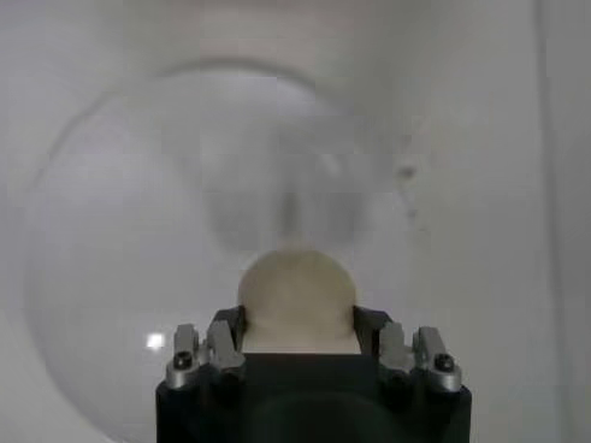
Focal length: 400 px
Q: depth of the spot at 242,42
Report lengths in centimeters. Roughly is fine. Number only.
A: 36
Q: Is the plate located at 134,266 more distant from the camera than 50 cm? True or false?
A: False
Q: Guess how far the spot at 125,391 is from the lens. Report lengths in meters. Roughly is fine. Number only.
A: 0.31
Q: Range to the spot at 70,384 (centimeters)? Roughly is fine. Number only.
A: 31
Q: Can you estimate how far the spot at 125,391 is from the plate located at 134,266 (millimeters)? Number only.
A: 100
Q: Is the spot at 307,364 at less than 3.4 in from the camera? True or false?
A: False
